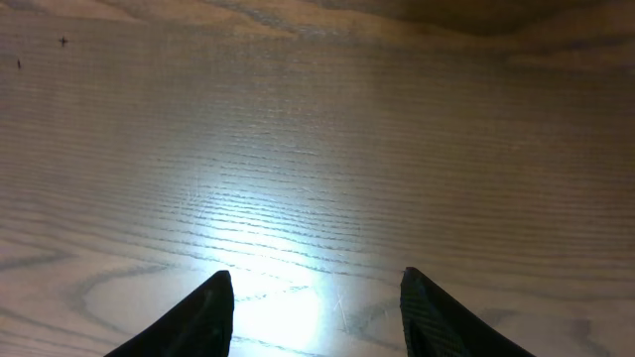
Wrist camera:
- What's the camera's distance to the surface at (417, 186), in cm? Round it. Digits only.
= 23
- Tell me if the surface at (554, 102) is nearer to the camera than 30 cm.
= Yes.
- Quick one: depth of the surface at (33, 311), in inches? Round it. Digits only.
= 11
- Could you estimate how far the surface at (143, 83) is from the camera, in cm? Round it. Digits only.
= 23
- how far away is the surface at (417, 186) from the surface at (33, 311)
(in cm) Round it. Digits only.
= 34
